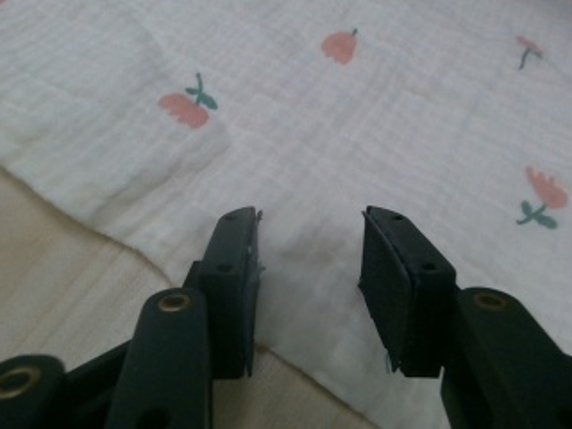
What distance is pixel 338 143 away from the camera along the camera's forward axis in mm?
143

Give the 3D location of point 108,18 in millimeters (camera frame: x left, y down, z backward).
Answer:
(72, -79, -153)

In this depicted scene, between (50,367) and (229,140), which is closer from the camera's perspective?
(50,367)

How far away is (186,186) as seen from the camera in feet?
0.408

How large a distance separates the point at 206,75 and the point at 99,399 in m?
0.121

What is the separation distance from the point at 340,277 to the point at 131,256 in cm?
6.2

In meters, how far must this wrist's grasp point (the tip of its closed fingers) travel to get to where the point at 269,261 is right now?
0.014

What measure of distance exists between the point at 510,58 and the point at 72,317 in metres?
0.207

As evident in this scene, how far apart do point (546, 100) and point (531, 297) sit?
98 millimetres

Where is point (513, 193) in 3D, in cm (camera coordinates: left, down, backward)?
(-8.4, -0.8, -14.5)

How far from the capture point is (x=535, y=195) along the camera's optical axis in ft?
0.479

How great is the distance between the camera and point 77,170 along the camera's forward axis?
4.72 inches

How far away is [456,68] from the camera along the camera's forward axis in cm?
17.1

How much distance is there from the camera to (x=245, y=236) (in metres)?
0.085

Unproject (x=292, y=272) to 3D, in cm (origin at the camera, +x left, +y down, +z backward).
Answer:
(-0.2, 1.8, -11.7)

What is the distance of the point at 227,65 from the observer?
0.153 metres

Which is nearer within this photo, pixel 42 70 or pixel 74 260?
pixel 74 260

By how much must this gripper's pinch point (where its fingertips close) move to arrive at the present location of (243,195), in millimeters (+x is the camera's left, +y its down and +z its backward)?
(20, -14, -13)

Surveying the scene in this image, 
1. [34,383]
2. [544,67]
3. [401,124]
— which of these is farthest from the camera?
[544,67]

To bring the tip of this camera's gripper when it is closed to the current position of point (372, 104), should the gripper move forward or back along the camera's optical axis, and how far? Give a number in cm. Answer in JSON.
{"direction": "forward", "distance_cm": 4.2}

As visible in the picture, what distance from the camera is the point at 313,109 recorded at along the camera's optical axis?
0.149 meters

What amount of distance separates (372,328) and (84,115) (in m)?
0.117

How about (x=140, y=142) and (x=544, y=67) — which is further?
(x=544, y=67)

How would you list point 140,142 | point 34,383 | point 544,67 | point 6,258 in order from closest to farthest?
1. point 34,383
2. point 6,258
3. point 140,142
4. point 544,67

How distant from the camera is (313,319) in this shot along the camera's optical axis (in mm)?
112

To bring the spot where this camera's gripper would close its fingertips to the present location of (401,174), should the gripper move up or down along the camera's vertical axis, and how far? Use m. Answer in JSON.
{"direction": "up", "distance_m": 0.022}
